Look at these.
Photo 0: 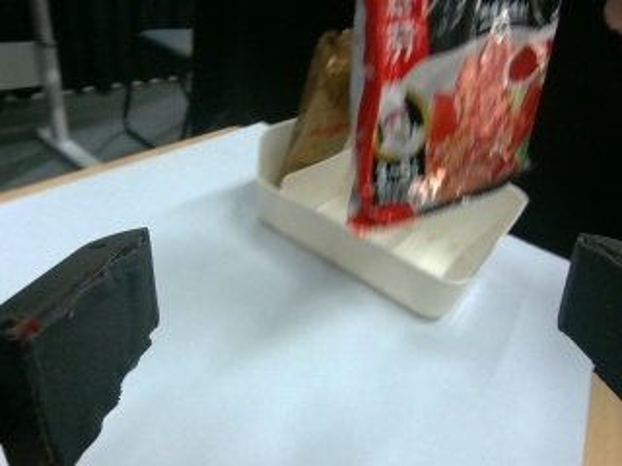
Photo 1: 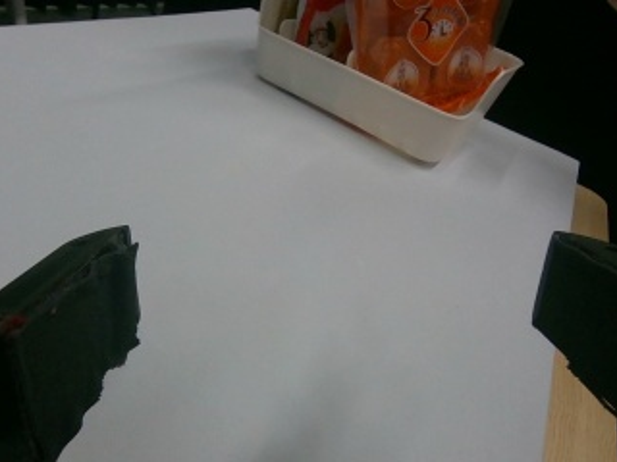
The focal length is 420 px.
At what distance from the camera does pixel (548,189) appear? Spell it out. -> Forty-two centimetres
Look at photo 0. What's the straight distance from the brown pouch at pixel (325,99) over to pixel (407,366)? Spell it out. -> Twenty-four centimetres
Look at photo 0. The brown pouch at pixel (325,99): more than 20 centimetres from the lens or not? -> Yes
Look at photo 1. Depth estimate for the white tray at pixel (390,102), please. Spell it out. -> Thirty-six centimetres
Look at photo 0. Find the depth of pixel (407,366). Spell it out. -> Thirty-two centimetres
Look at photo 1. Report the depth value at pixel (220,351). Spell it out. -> Eighteen centimetres
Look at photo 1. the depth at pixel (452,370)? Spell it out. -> Twenty-one centimetres
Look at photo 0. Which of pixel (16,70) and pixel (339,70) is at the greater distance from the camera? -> Pixel (16,70)
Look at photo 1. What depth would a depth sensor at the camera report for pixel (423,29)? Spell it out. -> Thirty-five centimetres
